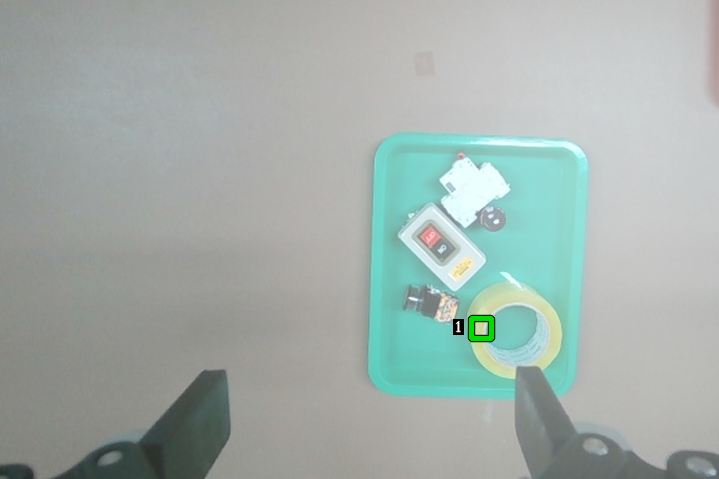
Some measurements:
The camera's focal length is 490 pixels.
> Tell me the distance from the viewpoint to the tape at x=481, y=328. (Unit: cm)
58.7 cm.
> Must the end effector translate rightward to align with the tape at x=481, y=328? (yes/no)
Yes.
